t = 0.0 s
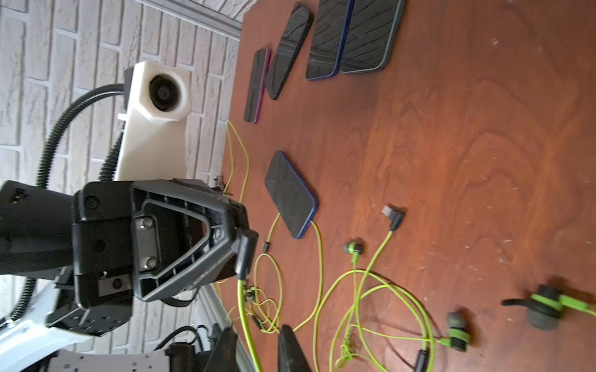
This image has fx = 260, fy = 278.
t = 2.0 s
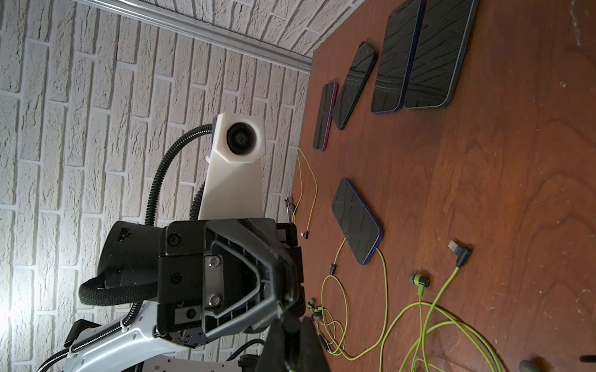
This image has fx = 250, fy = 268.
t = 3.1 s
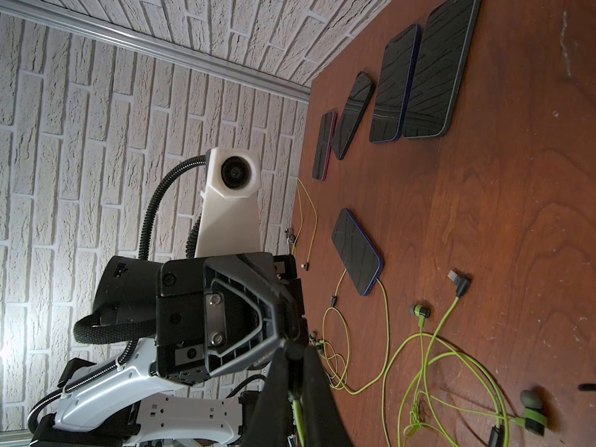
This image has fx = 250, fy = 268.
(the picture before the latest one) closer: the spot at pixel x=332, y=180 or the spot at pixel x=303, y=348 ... The spot at pixel x=303, y=348
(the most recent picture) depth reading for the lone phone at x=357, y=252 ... 0.412 metres
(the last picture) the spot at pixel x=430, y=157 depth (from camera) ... 0.297 metres
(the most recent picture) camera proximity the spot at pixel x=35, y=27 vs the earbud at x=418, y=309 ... The earbud at x=418, y=309
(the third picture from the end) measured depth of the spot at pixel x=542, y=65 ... 0.200 metres
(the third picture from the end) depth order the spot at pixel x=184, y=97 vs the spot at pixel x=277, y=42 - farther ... The spot at pixel x=277, y=42
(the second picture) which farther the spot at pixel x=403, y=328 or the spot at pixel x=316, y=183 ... The spot at pixel x=316, y=183
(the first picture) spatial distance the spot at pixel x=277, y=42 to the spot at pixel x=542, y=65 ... 0.415 metres
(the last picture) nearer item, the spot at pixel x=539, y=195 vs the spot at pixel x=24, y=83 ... The spot at pixel x=539, y=195
